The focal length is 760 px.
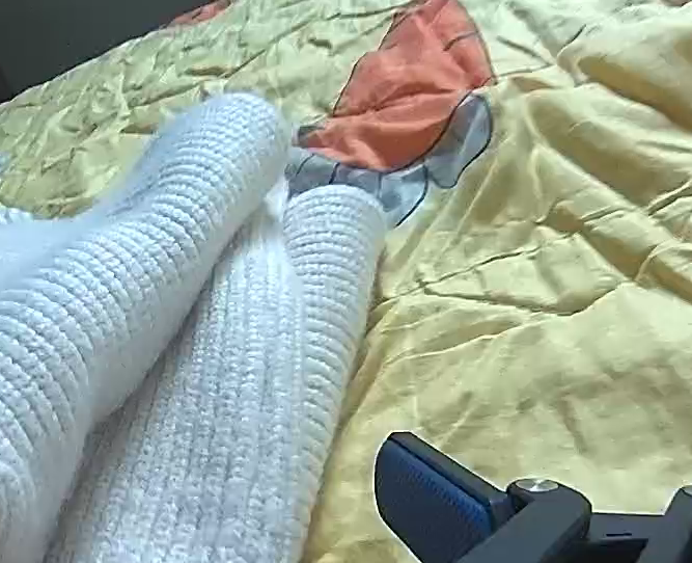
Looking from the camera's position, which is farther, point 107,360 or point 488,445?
point 488,445

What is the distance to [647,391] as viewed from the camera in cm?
17.9

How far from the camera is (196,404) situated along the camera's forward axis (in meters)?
0.151

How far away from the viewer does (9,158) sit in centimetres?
58.9

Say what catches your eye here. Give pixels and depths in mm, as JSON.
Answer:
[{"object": "garment", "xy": [116, 327], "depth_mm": 139}, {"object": "bedspread", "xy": [677, 140], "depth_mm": 246}]

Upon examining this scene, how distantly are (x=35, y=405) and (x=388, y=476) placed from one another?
2.46 inches

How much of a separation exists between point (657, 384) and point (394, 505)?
8.3 cm

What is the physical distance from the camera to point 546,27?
1.217 ft

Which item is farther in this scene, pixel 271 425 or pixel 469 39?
pixel 469 39

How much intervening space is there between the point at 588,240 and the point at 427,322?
0.057m

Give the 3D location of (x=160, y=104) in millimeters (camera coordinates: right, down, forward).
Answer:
(-131, -127, 532)

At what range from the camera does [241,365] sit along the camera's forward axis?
0.159 m

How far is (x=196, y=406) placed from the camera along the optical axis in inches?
5.96

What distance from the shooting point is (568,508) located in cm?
9.4

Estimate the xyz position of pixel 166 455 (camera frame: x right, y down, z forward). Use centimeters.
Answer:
(-3.4, 3.4, 14.4)

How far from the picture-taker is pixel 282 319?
17.1 cm

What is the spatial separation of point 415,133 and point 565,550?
0.247 metres

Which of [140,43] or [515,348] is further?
[140,43]
